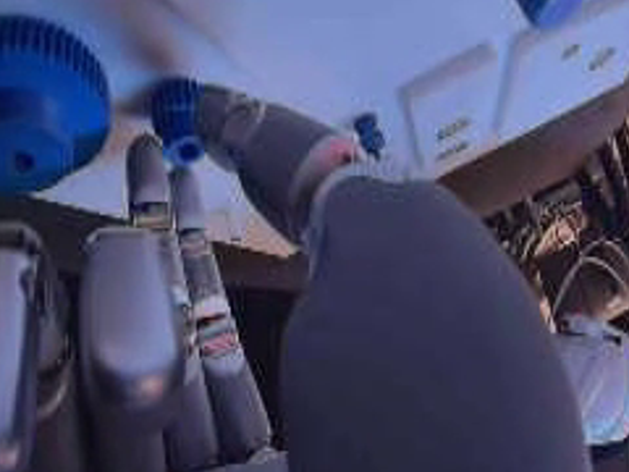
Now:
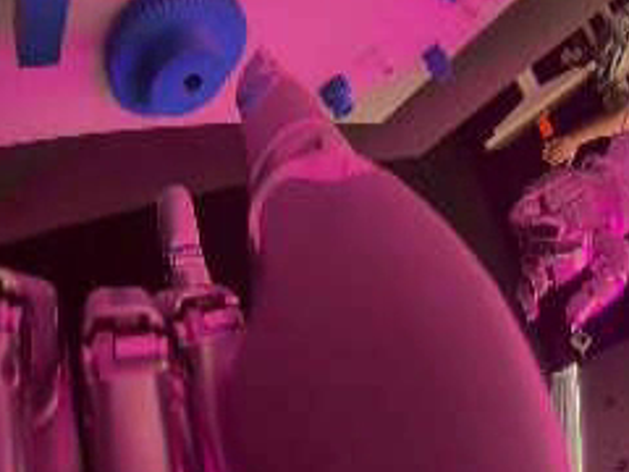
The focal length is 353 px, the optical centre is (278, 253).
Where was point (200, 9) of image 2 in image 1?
[49, 73]
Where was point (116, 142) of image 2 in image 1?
out of view
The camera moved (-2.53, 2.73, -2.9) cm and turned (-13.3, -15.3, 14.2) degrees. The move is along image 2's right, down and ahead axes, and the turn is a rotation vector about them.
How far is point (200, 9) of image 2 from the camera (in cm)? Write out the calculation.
Match in image 1: (49, 73)
Lens distortion: too large to triangulate
Depth by eye ~ 11.8 cm
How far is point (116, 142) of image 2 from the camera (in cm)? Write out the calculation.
Match in image 1: out of view, so can't triangulate
Depth by eye ~ 18.5 cm
